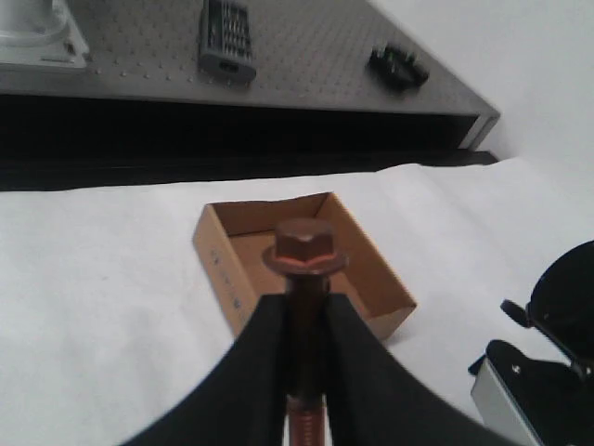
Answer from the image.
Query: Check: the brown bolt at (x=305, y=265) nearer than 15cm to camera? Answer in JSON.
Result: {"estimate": true}
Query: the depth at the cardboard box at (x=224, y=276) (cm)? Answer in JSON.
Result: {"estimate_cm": 37.3}
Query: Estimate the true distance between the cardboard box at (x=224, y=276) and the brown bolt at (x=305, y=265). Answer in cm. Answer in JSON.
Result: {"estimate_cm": 28.3}
